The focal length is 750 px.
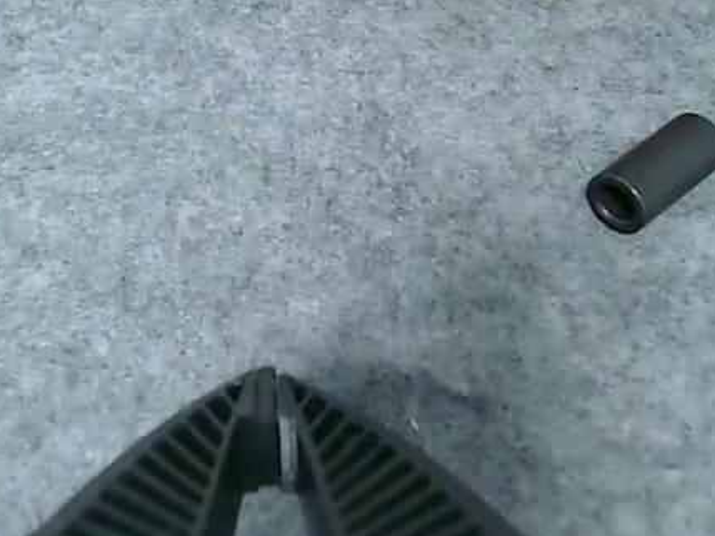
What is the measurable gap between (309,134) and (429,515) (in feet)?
0.446

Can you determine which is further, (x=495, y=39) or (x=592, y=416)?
(x=495, y=39)

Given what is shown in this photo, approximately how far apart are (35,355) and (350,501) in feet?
0.350

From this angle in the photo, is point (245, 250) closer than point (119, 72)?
Yes

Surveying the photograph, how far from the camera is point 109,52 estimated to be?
8.50 inches

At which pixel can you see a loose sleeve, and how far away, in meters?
(655, 172), 0.195 meters

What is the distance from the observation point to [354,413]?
11.6 centimetres

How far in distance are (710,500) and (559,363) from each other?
0.044 metres

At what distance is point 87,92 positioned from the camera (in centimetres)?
20.9

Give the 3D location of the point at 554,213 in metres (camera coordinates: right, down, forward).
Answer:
(0.053, -0.015, 0.206)

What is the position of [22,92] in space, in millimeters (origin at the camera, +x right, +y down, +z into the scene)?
(-94, -49, 206)

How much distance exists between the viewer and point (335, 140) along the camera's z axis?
0.209m

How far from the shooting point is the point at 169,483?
10.2 cm

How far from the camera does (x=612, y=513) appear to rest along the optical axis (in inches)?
6.75

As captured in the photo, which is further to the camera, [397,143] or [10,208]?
[397,143]

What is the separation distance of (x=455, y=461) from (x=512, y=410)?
0.019 metres

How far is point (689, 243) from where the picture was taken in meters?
0.206

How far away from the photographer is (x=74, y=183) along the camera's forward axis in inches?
7.67
